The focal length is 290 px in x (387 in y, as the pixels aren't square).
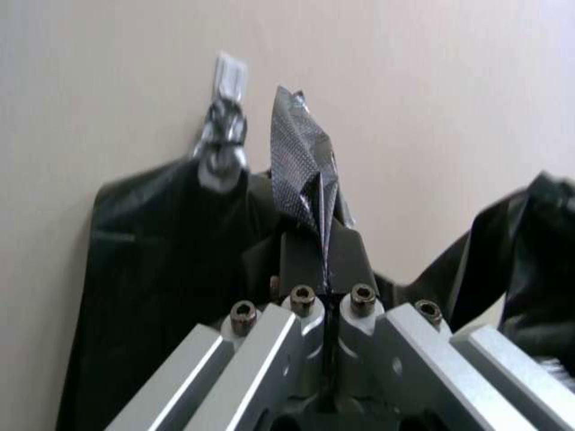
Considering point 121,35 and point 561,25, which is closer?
point 121,35

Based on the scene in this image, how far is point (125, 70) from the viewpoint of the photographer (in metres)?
0.353

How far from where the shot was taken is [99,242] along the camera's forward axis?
290mm

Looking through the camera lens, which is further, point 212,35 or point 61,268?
point 212,35

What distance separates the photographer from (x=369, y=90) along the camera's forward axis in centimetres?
55.0

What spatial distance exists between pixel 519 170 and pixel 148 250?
3.202 feet

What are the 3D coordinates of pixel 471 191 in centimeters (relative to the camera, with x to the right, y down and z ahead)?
(46.1, -5.0, 73.7)

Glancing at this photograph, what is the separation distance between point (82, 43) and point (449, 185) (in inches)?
28.53

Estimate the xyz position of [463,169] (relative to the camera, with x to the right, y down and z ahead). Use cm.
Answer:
(43.0, -9.0, 71.7)

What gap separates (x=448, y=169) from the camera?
687mm

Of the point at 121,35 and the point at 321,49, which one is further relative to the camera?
the point at 321,49

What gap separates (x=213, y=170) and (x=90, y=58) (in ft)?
0.553

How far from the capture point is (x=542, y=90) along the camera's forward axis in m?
0.865

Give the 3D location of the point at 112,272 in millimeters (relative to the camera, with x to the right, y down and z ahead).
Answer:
(-182, 42, 300)

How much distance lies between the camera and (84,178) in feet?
1.114

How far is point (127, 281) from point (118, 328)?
0.039 m

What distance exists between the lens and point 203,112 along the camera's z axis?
400mm

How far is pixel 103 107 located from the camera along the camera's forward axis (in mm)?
344

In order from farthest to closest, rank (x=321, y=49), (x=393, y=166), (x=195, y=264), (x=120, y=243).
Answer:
1. (x=393, y=166)
2. (x=321, y=49)
3. (x=195, y=264)
4. (x=120, y=243)

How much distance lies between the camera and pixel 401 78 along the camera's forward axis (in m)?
0.591

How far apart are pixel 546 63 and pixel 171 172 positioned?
108.6cm

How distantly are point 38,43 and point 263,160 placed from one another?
28.0cm

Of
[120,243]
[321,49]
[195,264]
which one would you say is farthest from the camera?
[321,49]
